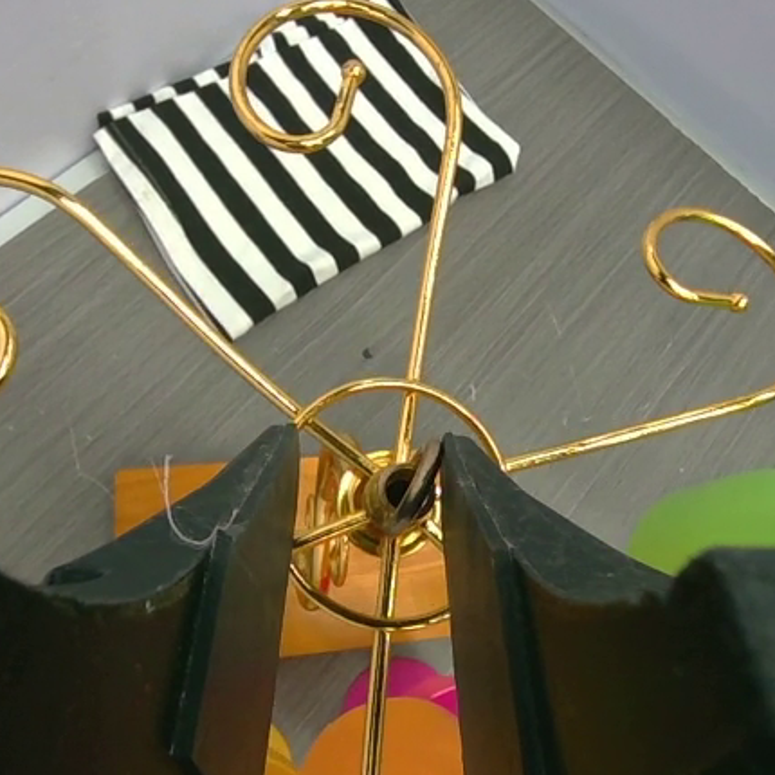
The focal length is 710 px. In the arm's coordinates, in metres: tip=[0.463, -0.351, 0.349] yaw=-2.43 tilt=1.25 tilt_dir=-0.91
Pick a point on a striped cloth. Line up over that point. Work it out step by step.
Striped cloth: pixel (255, 224)
Where the gripper would land: (357, 460)
Gap right in the picture ≈ -0.041 m
Gap up in the picture ≈ 0.243 m
Picture right, in the arm's axes = (cos(yaw), sin(yaw)) = (cos(-2.43), sin(-2.43)) = (-0.757, -0.653)
Picture up, in the arm's axes = (-sin(yaw), cos(yaw)) = (0.653, -0.757)
Move = gap right · picture right + gap up · picture up = -0.041 · (-0.757, -0.653) + 0.243 · (0.653, -0.757) = (0.190, -0.157) m
New position = tip + move = (0.463, -0.351) + (0.190, -0.157) = (0.653, -0.508) m
Distance to move = √(0.190² + (-0.157)²) = 0.246 m
Lined up to begin with (within 0.02 m)? 0.246 ≥ 0.02, so no
